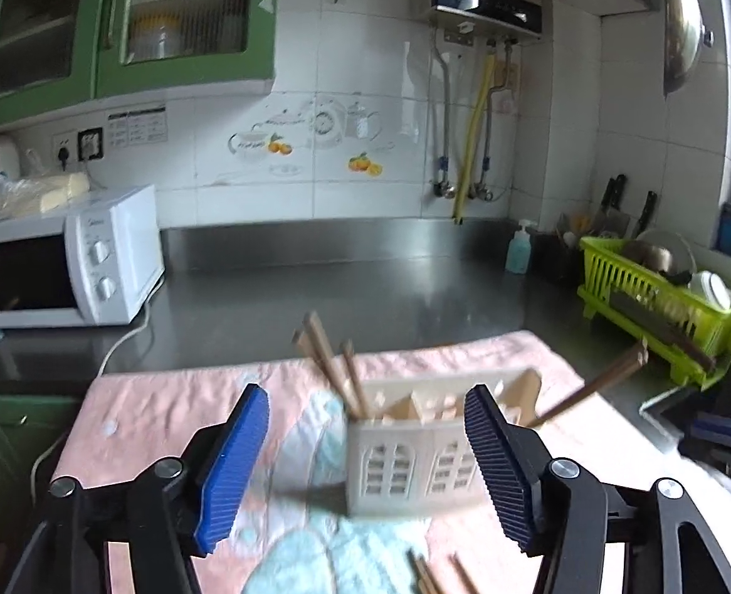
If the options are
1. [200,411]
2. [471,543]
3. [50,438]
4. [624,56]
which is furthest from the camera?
[624,56]

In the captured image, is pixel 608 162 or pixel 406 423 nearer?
pixel 406 423

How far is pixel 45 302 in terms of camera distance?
613 mm

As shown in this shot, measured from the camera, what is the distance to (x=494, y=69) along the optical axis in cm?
99.7

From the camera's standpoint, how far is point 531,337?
0.704 metres

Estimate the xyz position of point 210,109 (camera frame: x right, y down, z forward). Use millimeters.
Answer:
(-409, -492, 875)

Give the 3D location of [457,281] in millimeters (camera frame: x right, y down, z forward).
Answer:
(245, -41, 1006)

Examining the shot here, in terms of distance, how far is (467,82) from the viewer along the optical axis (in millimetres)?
1010

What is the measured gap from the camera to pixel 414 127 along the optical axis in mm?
1041

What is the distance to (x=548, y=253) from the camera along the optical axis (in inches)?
42.45

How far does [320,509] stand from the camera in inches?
14.04

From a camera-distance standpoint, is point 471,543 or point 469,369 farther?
point 469,369

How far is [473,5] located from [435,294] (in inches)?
29.82

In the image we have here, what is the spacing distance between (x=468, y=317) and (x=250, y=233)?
0.619 m

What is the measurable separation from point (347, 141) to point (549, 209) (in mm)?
646

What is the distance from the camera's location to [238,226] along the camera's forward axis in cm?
101.0

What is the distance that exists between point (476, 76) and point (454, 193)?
0.382 m

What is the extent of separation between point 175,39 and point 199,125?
0.900 ft

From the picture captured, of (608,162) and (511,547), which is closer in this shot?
(511,547)

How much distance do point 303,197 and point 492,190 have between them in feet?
1.967

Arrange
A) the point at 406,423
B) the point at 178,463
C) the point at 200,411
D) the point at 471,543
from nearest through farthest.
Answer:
the point at 178,463 < the point at 406,423 < the point at 471,543 < the point at 200,411

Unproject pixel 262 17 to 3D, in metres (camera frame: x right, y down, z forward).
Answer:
(-0.192, -0.516, 0.563)

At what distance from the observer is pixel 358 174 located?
1.062 meters
